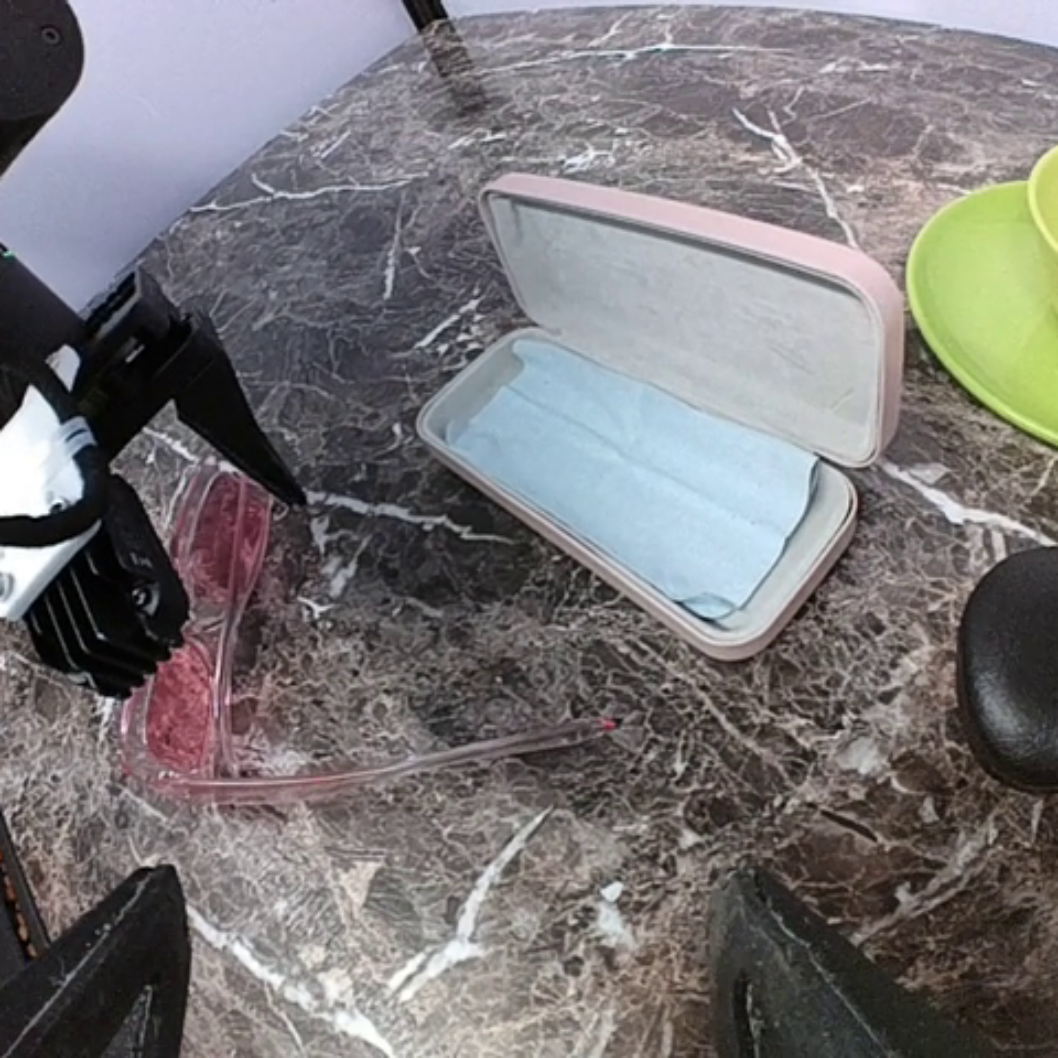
the green plate at (977, 287) depth estimate (cm) = 22.6
the light blue cloth at (693, 497) aperture needed (cm) = 5.6
the light blue cloth at (693, 497) distance from lens (cm) = 23.6
straight-line distance the green plate at (977, 287) to the pink case at (765, 325) (cm) = 10.8
